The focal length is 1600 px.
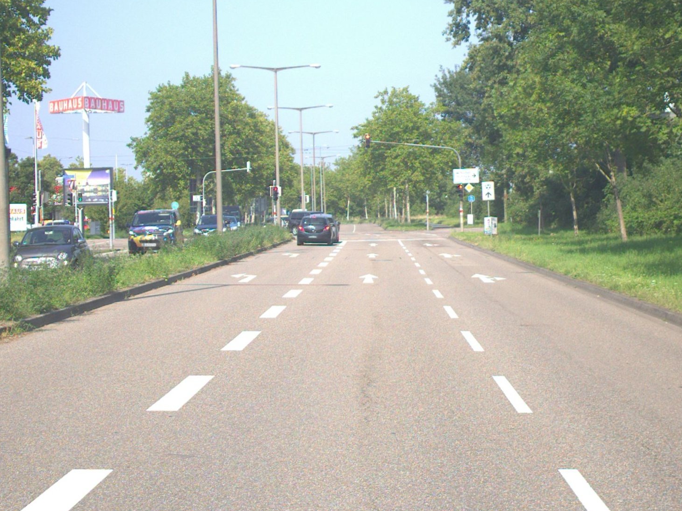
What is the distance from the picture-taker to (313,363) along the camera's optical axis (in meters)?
17.6

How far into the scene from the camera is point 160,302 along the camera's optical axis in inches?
1128

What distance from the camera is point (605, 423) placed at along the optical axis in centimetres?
1251

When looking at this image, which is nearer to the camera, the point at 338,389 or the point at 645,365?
the point at 338,389

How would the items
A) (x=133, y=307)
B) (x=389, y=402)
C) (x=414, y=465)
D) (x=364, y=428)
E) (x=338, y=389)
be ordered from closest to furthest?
1. (x=414, y=465)
2. (x=364, y=428)
3. (x=389, y=402)
4. (x=338, y=389)
5. (x=133, y=307)

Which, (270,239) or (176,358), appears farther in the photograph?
(270,239)

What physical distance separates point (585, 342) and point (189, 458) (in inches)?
416

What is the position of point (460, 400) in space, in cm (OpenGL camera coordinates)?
(105, -127, -1406)

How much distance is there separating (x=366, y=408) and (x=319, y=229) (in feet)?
212

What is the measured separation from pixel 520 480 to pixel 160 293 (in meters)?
22.6

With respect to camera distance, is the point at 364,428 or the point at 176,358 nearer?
the point at 364,428

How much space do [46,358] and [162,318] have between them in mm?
6921

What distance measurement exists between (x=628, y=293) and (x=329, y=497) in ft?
69.9

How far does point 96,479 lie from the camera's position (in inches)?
384

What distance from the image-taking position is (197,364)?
1747 centimetres

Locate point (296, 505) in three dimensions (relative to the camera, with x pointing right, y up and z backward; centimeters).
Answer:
(-25, -138, -890)

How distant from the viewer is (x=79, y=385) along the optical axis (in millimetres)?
15028

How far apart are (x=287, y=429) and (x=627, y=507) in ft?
12.7

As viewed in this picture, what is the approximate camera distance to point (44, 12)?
54990 mm

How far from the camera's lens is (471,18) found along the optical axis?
78226 millimetres

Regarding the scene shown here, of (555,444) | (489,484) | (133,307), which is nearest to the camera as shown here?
(489,484)

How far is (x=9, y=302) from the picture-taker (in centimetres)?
2123

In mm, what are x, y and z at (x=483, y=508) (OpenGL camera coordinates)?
(785, -1387, -8825)
